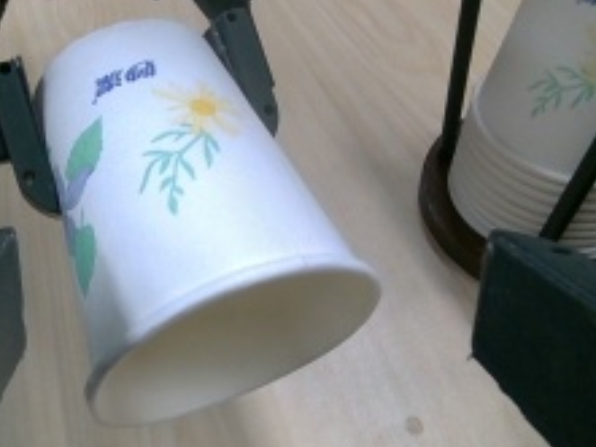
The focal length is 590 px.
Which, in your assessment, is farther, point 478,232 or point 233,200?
point 478,232

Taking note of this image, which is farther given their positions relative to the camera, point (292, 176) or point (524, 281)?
point (292, 176)

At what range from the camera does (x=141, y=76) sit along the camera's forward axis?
125 millimetres

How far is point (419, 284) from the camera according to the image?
0.249 metres

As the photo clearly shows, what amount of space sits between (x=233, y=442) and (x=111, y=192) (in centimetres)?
12.9

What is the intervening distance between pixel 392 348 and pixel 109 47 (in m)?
0.155

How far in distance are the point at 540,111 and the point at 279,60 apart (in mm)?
178

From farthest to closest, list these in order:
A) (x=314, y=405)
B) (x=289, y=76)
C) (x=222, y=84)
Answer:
(x=289, y=76) > (x=314, y=405) > (x=222, y=84)

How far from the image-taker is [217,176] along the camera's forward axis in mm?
108

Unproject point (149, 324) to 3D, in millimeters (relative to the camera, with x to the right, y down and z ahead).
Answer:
(-24, 17, 93)

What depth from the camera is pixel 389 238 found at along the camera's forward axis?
0.264 m

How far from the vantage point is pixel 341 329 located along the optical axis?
0.132 m

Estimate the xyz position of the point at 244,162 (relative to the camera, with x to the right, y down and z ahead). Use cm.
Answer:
(-1.1, -1.2, 11.3)

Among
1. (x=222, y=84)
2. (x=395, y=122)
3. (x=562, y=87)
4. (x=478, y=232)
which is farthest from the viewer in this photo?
(x=395, y=122)

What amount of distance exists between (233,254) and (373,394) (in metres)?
0.140

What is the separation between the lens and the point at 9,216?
271mm

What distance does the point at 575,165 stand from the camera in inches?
8.09

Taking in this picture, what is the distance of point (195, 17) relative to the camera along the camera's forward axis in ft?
1.226

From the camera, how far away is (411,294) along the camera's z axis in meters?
0.246

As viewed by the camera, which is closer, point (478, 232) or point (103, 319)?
point (103, 319)

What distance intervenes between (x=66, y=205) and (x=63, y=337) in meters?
0.131

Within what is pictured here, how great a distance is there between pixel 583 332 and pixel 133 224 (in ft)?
0.231

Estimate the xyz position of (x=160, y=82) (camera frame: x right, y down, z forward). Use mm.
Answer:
(-30, -31, 124)
